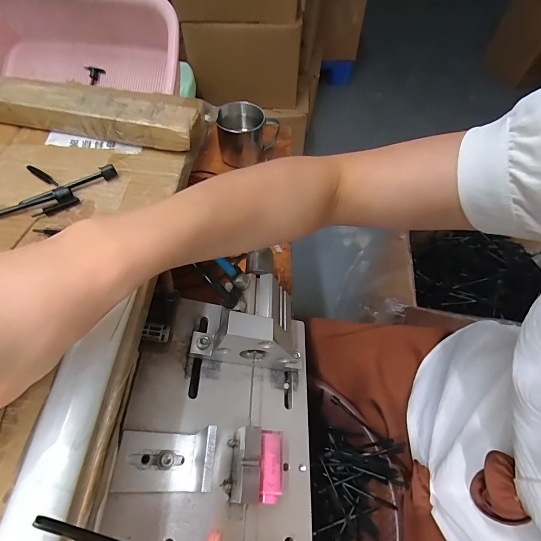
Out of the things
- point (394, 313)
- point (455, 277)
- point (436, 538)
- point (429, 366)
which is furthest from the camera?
point (455, 277)

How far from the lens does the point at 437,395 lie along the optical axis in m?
0.394

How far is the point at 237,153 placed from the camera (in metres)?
0.506

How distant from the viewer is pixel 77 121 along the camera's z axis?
27.8 centimetres

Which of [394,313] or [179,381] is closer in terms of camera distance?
[179,381]

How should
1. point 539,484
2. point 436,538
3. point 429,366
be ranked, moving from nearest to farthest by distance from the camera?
point 539,484
point 436,538
point 429,366

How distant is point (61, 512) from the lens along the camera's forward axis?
143 mm

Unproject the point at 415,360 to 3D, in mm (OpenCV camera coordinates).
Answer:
(210, 130, 454)

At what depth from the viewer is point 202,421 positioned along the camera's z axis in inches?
10.27

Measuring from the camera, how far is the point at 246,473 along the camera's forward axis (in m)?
0.227

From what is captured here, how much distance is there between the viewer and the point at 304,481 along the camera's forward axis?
0.266m

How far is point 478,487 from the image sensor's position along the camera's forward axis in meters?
0.302

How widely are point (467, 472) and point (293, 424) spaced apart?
18.9cm

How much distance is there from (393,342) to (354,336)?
57mm

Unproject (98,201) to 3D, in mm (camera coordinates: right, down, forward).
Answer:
(-138, -55, 252)

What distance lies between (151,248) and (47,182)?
0.172 metres

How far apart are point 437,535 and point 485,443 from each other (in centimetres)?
13.4

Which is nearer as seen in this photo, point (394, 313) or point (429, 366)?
point (429, 366)

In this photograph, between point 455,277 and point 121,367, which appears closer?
point 121,367

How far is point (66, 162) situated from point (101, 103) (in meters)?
0.063

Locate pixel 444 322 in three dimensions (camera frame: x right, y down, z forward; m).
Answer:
(0.366, 0.109, 0.658)

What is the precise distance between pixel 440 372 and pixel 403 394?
0.223 ft

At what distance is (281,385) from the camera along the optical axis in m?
0.300
